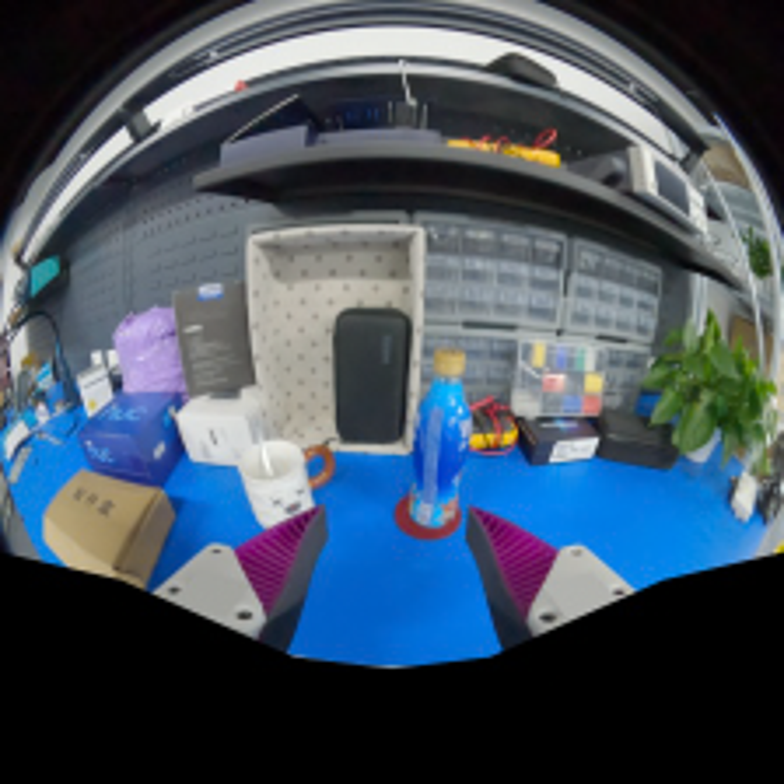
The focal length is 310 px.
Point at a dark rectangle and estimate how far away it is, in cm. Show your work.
Location: (372, 372)
Opposite edges: (334, 376), (407, 376)
Size in pixels = 407 - 334 = 73 px
True size ≈ 14.1 cm
Distance = focal length * true size / size in pixels = 310 * 14.1 / 73 = 59.9 cm
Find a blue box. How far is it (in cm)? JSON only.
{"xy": [138, 435], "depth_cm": 42.3}
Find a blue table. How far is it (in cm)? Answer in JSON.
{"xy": [393, 596], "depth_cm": 35.3}
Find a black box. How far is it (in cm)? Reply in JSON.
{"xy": [635, 435], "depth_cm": 54.1}
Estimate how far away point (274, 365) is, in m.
0.630
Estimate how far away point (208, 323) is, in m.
0.569
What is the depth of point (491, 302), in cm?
63.9
